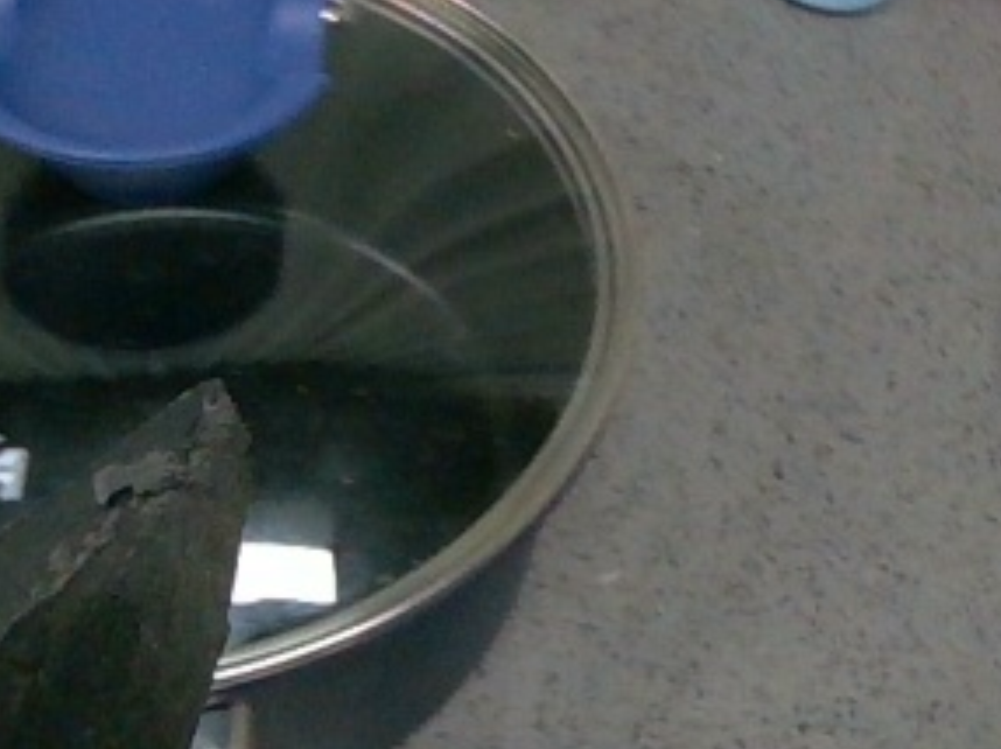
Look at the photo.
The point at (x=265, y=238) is 8.7 cm above the table.
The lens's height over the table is 27.9 cm.
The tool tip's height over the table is 19.9 cm.
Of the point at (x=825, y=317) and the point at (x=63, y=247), the point at (x=825, y=317) is lower.
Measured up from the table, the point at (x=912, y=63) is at 0.0 cm.
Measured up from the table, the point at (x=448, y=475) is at 8.5 cm.
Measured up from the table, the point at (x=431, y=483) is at 8.5 cm.
